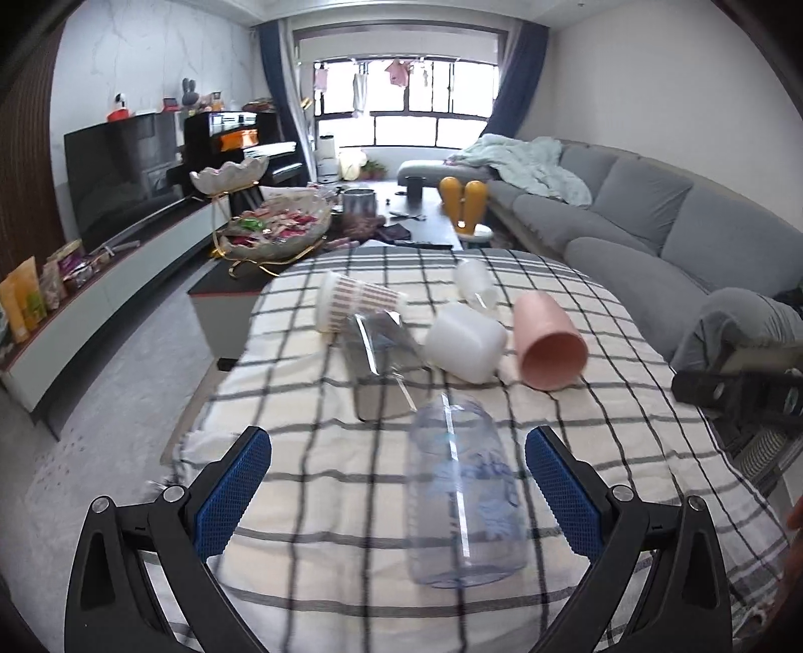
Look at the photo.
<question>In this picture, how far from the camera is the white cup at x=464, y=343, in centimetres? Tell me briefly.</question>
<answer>The range from the camera to the white cup at x=464, y=343 is 27.2 cm.</answer>
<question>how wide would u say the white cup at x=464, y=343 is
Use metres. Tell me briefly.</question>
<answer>The breadth of the white cup at x=464, y=343 is about 0.070 m.</answer>
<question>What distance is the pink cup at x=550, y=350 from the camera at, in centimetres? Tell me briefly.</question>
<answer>The distance from the camera to the pink cup at x=550, y=350 is 29.4 cm.</answer>
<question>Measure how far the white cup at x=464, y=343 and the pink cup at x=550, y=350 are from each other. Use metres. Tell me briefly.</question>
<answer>The white cup at x=464, y=343 and the pink cup at x=550, y=350 are 0.103 m apart.</answer>
